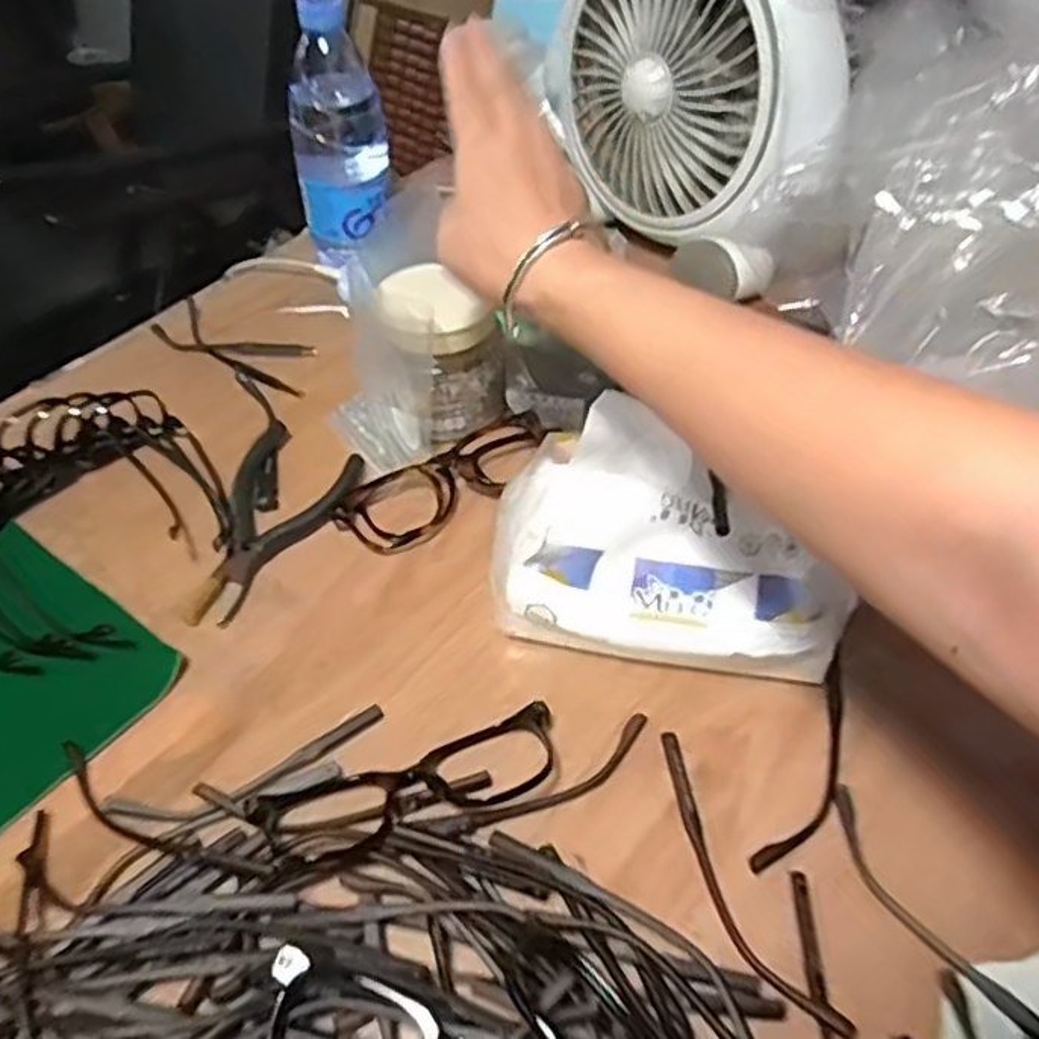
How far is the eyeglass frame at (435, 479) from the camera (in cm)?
51.2
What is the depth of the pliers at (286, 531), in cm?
50.8
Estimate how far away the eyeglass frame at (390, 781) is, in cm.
38.3
